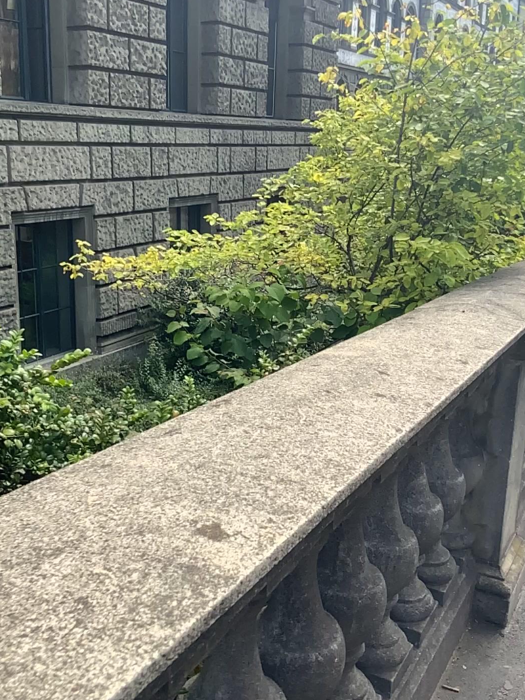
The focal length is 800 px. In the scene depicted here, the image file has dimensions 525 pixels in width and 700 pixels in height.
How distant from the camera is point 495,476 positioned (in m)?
2.85

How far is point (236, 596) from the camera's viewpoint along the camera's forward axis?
798mm

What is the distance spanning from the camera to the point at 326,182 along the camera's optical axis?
400 centimetres

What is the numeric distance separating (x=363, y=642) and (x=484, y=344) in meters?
0.76

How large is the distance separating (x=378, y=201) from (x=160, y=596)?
10.7 ft

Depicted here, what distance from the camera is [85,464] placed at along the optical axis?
1.07 meters

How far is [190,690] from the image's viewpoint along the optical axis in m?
1.19

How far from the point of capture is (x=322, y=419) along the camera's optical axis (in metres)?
1.32

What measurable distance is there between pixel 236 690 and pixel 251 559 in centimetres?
53

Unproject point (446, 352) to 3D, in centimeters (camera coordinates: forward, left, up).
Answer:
(189, -43, 0)

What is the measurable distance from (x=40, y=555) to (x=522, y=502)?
3.39 metres

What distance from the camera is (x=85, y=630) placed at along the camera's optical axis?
690 millimetres

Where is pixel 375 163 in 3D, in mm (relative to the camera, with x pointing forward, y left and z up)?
(3792, -532, 880)

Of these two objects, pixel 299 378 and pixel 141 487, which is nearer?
pixel 141 487

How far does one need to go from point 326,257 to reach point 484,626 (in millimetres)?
1794

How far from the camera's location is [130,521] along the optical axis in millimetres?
898

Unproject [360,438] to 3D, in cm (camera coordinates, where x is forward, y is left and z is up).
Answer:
(126, -15, -14)

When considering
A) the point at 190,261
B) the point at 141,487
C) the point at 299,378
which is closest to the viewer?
the point at 141,487

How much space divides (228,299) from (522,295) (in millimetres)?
1552

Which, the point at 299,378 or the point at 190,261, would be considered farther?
the point at 190,261

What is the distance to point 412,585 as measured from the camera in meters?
2.18

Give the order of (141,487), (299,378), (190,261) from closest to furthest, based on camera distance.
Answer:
(141,487) → (299,378) → (190,261)
